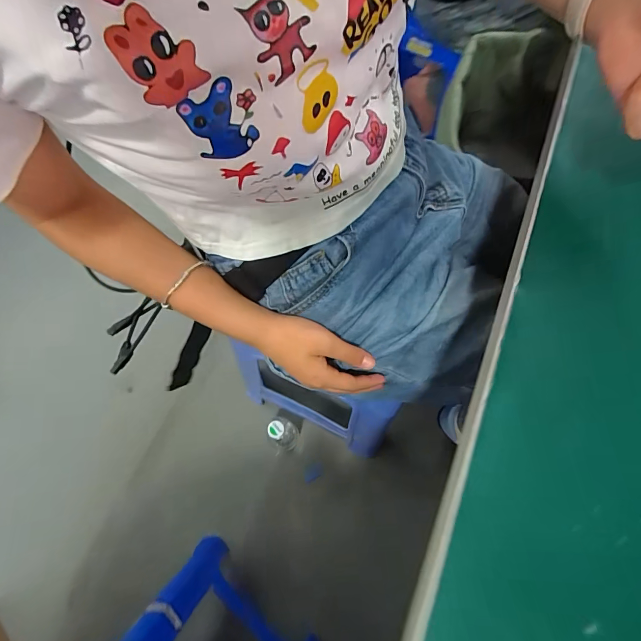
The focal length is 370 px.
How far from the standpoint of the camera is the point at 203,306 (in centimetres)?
34.7

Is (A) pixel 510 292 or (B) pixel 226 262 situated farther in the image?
(B) pixel 226 262

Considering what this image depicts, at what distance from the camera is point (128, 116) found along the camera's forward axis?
16.4cm

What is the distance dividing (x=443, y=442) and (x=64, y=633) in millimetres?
928

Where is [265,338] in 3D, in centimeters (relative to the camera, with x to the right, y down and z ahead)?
(-5.1, 1.7, 35.1)

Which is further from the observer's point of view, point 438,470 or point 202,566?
point 438,470

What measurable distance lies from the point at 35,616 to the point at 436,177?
143.0 centimetres

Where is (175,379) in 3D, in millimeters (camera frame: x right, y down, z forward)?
(-182, 74, 466)

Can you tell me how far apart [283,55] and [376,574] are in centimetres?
99.8

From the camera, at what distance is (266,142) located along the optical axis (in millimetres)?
206

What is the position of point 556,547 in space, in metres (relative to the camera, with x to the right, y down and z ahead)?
(0.264, 0.254, 0.415)

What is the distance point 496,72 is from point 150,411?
1074 millimetres

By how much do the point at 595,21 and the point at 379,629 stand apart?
103.2 cm

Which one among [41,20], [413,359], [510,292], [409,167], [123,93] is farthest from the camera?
[413,359]

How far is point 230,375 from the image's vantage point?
0.997 m

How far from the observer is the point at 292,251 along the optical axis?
0.331 meters

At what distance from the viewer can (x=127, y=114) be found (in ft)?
0.534

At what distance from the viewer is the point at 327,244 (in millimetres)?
330

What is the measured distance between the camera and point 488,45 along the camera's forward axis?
2.183 feet

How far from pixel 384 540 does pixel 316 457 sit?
249 millimetres

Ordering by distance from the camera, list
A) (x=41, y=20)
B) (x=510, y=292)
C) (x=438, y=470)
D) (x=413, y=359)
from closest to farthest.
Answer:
(x=41, y=20), (x=510, y=292), (x=413, y=359), (x=438, y=470)

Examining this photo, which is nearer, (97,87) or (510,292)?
(97,87)

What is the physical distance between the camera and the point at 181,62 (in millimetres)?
157
